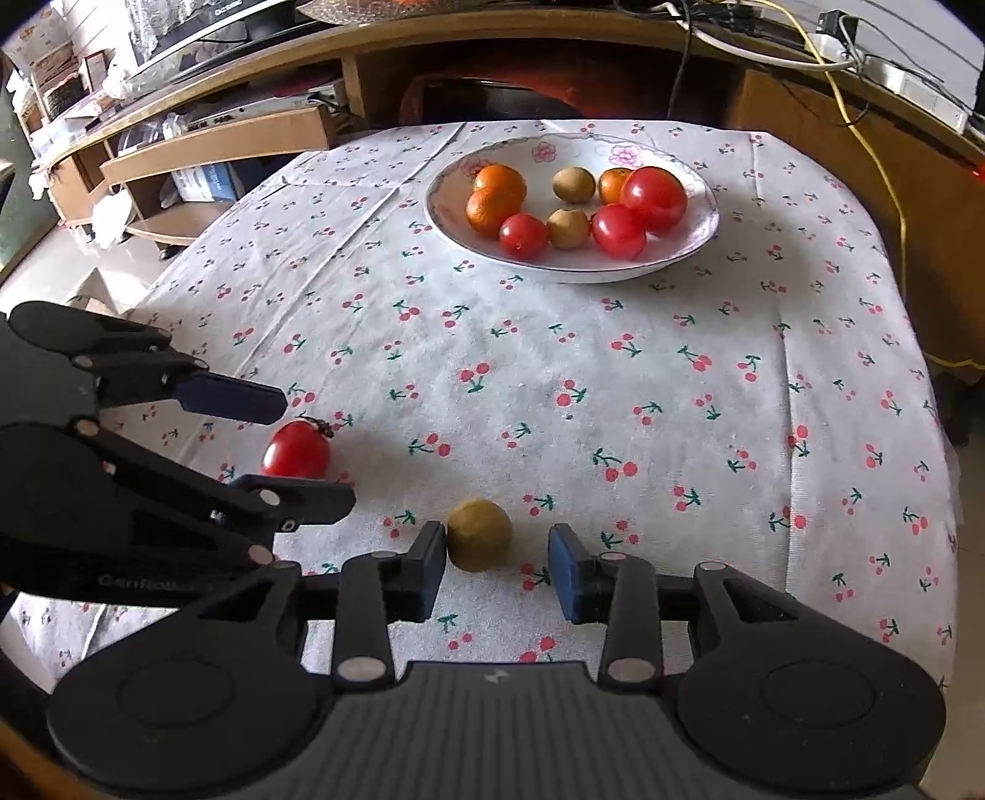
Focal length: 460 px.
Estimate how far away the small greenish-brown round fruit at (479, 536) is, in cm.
15.1
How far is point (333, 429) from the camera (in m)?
0.213
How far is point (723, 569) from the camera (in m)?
0.085
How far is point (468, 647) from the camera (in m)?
0.154
